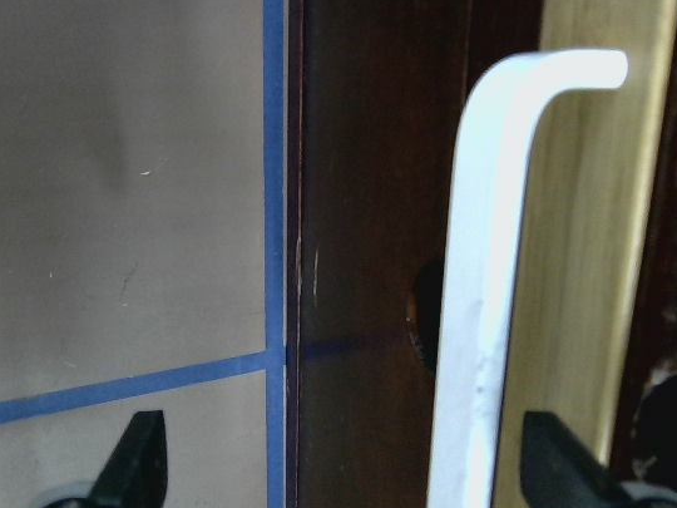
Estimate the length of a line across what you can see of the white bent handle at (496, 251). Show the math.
True size ~ 10.4 cm
Opposite edges: (430, 469), (557, 51)
Apparent size = sqrt((557 - 430)**2 + (469 - 51)**2) = 437 px
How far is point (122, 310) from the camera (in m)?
0.26
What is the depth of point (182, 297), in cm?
26.9
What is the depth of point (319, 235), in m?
0.26
